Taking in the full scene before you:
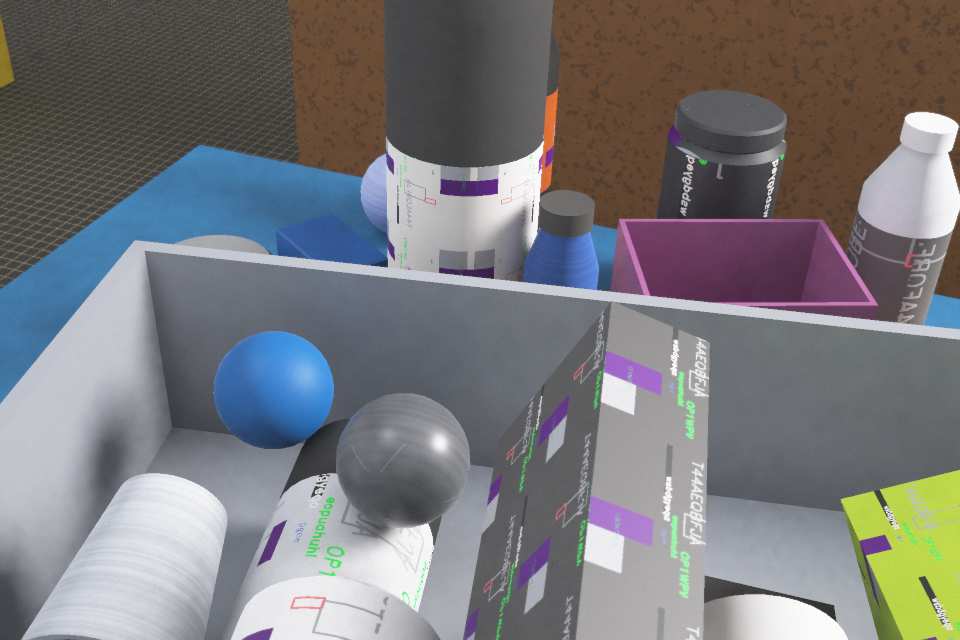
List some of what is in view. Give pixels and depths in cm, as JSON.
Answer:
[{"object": "bottle", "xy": [907, 220], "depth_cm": 66.4}]

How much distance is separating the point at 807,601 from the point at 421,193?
0.927 feet

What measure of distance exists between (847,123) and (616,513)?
0.717m

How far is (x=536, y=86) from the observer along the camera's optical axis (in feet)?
1.906

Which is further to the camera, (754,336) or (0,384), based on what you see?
(0,384)

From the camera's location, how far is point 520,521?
370 mm

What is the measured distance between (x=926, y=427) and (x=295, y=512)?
1.034ft

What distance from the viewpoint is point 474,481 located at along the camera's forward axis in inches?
23.96

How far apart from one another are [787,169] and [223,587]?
2.129 feet

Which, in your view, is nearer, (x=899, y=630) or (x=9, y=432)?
(x=899, y=630)

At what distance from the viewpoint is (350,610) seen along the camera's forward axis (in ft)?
1.142

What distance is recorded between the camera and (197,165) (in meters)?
0.922

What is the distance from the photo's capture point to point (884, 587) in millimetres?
415

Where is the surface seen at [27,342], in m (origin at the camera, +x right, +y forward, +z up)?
(-0.287, 0.708, -0.014)

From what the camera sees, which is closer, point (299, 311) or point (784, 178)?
point (299, 311)

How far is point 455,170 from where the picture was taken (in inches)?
23.09

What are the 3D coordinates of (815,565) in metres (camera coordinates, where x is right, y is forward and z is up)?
(0.170, 0.565, -0.124)

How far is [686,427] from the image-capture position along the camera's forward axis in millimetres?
349
